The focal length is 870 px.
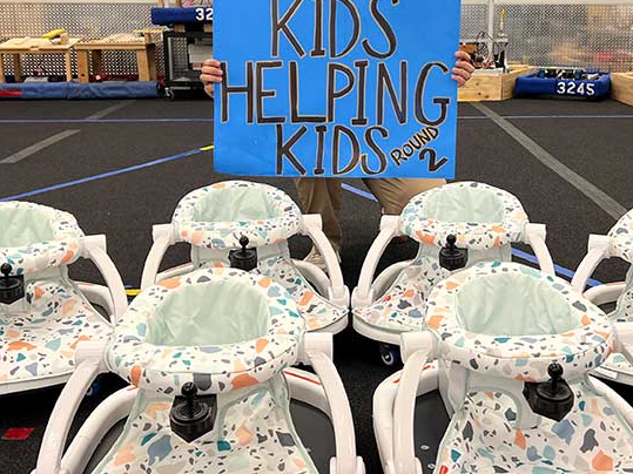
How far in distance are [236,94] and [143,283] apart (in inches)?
31.0

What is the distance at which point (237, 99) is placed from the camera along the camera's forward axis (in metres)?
2.89

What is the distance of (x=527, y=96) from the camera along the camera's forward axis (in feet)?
27.7

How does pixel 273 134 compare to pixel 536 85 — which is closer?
pixel 273 134

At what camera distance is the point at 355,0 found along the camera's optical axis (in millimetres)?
2860

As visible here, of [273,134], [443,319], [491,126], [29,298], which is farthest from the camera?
[491,126]

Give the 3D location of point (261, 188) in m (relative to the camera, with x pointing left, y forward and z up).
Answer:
(0.18, 2.81, 0.16)

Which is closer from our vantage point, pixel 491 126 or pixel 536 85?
pixel 491 126

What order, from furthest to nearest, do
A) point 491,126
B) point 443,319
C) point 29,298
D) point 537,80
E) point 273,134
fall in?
point 537,80 > point 491,126 > point 273,134 > point 29,298 > point 443,319

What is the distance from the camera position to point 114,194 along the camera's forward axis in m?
4.56

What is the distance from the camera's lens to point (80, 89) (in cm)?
868

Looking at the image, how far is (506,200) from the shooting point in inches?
106

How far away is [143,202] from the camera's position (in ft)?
14.3

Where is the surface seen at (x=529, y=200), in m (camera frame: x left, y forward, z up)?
(-1.06, 4.31, 0.18)

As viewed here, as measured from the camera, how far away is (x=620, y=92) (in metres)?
8.13

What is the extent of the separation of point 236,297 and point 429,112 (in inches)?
51.1

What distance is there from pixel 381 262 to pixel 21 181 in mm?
2529

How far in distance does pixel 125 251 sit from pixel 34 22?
692cm

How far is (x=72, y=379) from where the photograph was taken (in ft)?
5.65

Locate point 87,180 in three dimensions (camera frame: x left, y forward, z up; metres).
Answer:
(1.28, 4.94, 0.32)

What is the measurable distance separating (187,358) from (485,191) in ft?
4.86

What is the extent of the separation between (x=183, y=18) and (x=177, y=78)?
2.16ft

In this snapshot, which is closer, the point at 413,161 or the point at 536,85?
the point at 413,161
